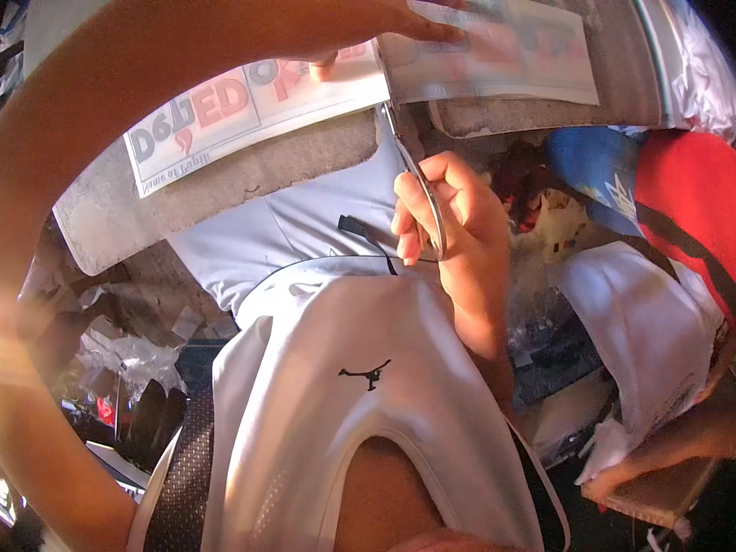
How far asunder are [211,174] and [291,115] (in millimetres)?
87

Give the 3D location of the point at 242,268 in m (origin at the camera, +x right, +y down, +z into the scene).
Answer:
(-0.200, -0.011, 0.427)

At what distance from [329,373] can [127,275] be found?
142.2cm

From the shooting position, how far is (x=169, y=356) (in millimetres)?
1312

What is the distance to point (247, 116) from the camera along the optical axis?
0.613ft

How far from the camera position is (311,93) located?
0.607 ft

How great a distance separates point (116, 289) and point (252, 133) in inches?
61.29

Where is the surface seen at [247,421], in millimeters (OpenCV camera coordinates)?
(-85, 107, 175)

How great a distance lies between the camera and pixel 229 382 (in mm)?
241

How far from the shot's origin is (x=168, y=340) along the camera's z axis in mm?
1262

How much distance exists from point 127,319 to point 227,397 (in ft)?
5.106

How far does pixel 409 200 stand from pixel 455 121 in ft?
0.326

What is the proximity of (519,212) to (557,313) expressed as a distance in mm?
615

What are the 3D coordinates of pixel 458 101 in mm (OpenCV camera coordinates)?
(78, -143, 196)

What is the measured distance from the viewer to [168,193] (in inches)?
8.19

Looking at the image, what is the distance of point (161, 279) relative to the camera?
109.8 centimetres

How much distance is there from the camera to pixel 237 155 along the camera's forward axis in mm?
204

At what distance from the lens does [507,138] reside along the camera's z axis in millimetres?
944
